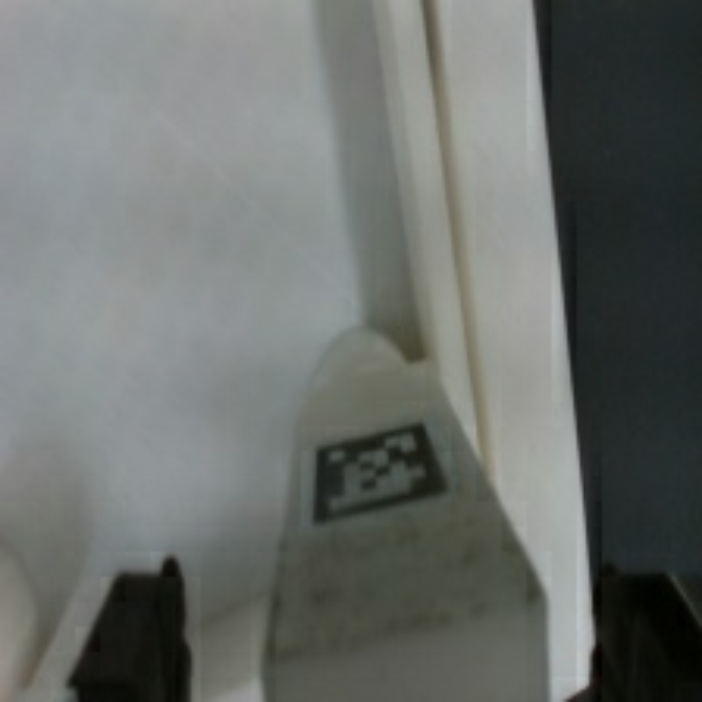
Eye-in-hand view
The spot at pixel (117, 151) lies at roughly 125 mm from the camera.
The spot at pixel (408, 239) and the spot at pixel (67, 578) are 107 mm apart.
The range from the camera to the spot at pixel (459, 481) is 72 mm.
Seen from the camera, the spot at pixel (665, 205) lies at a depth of 141 mm.
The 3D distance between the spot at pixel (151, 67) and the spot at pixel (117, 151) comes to 15 mm.
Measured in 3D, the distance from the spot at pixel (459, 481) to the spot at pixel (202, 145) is 87 mm.
